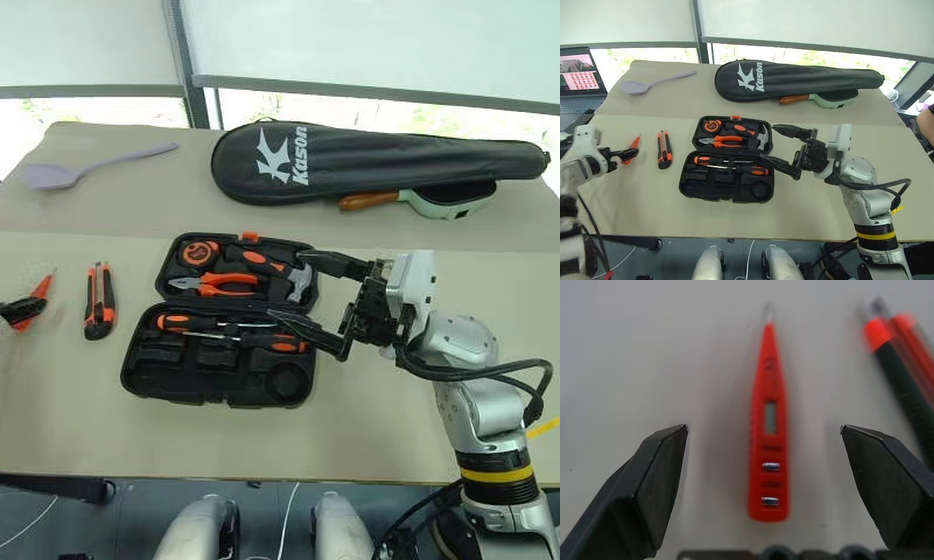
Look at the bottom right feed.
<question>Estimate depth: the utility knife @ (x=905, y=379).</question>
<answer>12 cm</answer>
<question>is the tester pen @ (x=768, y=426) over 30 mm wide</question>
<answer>No</answer>
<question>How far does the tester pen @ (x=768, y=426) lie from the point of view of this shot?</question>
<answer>10 cm</answer>
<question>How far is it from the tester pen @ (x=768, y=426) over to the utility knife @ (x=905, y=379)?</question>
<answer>8 cm</answer>
